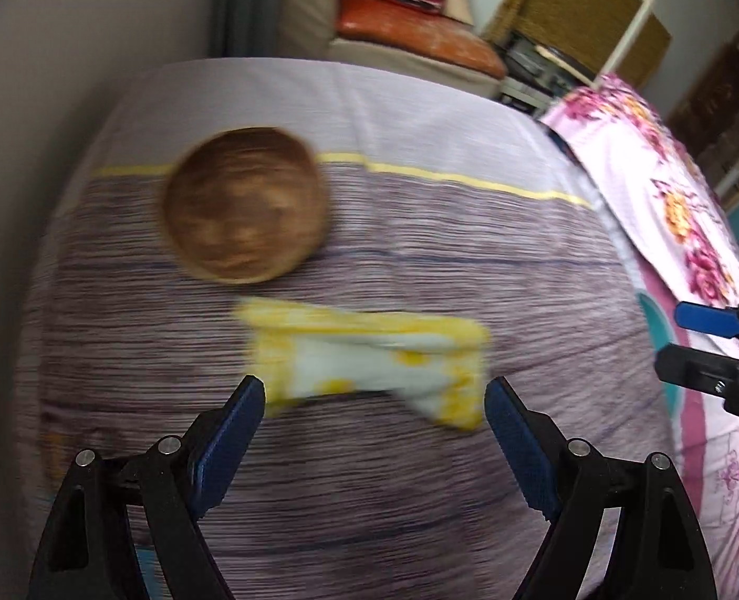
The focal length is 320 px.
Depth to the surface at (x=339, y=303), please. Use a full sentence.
Measured from the camera, the surface at (x=339, y=303) is 18.4cm away.
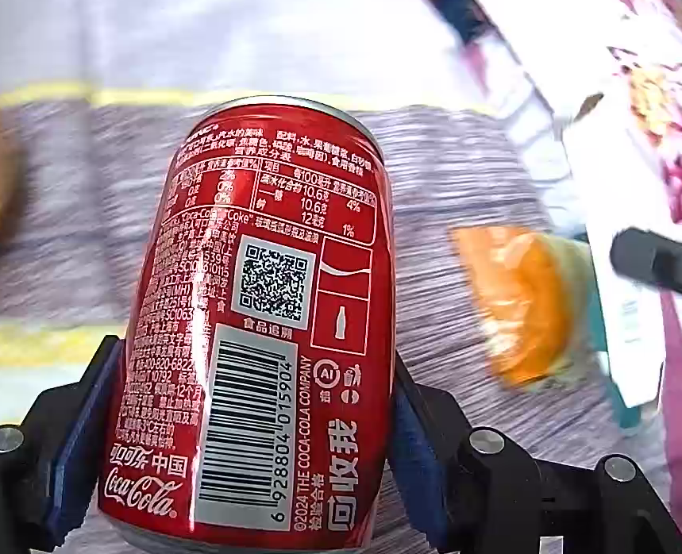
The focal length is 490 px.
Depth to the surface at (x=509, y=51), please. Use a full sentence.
Measured from the camera, the surface at (x=509, y=51) is 69.5cm away.
